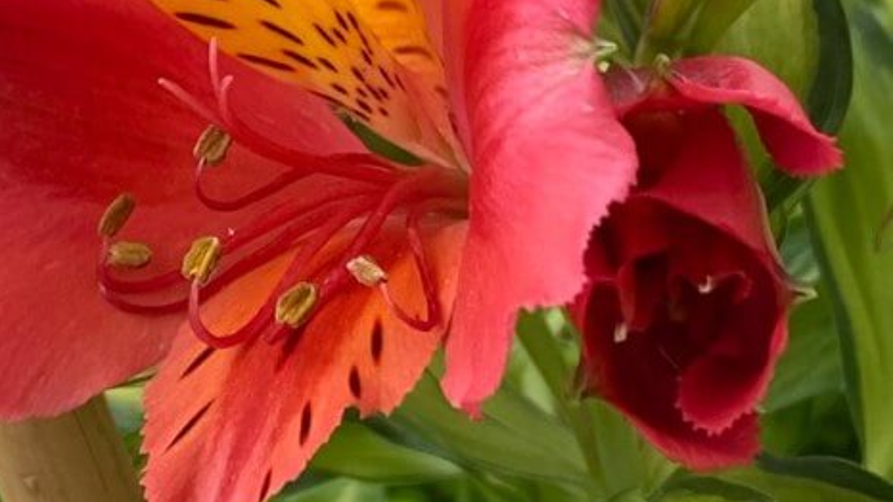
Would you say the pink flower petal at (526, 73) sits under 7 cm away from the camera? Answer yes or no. no
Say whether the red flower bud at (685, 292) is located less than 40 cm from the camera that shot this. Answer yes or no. yes
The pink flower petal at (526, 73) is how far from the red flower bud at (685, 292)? roughly 1.9 cm
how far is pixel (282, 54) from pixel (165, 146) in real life ~1.0 cm
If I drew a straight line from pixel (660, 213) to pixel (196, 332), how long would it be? 3.2 cm or so.
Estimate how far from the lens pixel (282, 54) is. Around 19.2 cm.
